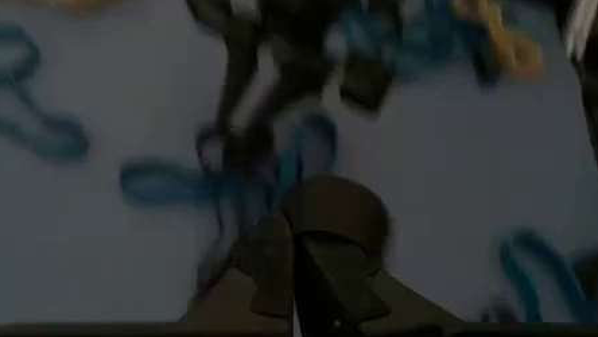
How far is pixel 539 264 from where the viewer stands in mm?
369

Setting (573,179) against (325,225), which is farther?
(573,179)

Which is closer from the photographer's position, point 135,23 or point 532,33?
point 135,23

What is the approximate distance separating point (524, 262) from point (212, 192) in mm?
261

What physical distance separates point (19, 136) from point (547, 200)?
48.8 cm

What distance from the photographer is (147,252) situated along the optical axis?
33.0cm

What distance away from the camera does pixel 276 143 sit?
416 mm

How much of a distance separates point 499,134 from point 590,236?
0.12 metres

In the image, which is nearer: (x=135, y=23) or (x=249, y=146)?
(x=249, y=146)

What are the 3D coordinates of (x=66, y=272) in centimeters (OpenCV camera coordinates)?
(-17.4, 7.8, 31.0)

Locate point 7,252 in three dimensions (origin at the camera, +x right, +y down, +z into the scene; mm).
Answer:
(-223, 65, 312)

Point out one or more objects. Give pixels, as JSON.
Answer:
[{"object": "black band", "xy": [340, 212]}]

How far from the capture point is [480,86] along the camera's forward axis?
20.07 inches

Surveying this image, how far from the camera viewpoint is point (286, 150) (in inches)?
16.23

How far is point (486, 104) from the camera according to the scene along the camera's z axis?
49.1 cm

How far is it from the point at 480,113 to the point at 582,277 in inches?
7.48

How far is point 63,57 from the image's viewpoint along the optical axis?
1.500 ft

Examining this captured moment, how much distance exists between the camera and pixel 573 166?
44.9 centimetres
